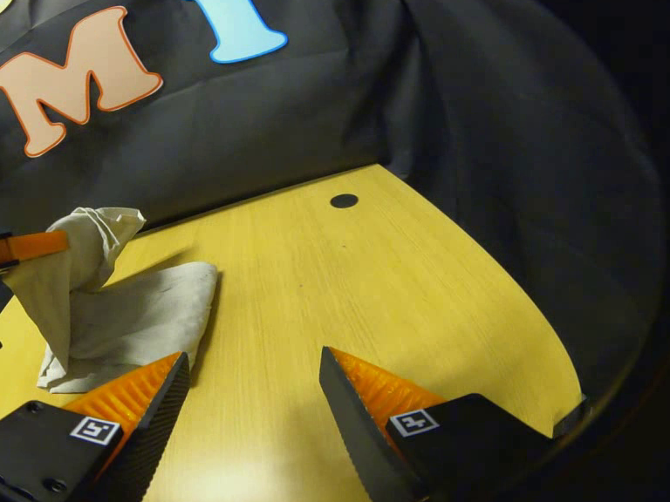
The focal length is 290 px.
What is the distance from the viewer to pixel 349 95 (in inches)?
21.11

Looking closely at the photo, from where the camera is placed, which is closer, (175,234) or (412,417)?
(412,417)

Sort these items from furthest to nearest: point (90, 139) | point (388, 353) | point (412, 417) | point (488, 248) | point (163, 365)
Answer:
point (488, 248) → point (90, 139) → point (388, 353) → point (163, 365) → point (412, 417)

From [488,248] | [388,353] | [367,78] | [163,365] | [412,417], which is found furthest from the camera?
[488,248]

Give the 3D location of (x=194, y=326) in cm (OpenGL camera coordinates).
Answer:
(-16.4, -10.8, -29.7)

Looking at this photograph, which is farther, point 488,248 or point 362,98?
point 488,248

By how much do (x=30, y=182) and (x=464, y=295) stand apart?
893 mm

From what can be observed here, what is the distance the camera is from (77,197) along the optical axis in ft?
1.413

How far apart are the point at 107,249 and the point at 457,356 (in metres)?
0.511

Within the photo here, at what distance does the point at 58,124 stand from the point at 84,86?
116 millimetres

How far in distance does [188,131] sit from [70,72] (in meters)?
0.332

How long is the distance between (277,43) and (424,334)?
2.040ft

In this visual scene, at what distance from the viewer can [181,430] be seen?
0.204m

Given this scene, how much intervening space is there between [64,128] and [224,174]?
0.404 meters

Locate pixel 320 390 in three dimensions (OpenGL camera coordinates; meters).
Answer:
(-0.004, -0.155, -0.246)

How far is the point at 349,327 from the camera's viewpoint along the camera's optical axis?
0.309m

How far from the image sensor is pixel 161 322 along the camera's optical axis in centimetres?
30.4

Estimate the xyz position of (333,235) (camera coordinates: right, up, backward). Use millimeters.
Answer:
(-2, 28, -459)

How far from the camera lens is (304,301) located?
352mm

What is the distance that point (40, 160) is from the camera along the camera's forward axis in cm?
32.7

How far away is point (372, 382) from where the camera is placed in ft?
0.382

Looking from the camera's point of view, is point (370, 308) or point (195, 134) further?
point (195, 134)

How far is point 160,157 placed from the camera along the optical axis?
465 mm
